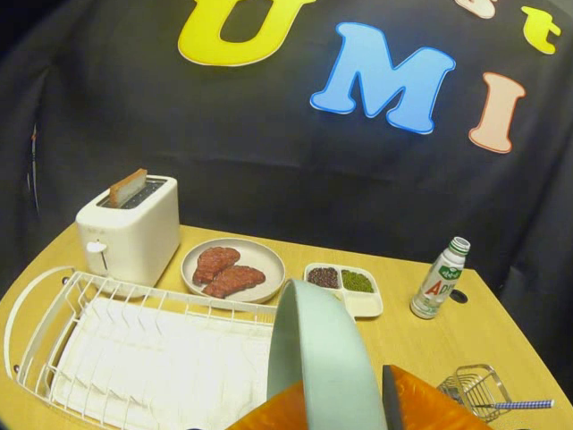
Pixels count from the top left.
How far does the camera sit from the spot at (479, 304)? 567 millimeters from the camera.
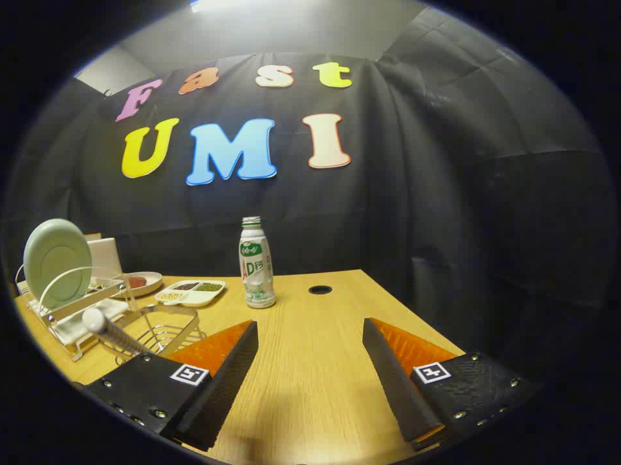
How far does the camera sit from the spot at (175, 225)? 680 millimeters from the camera.
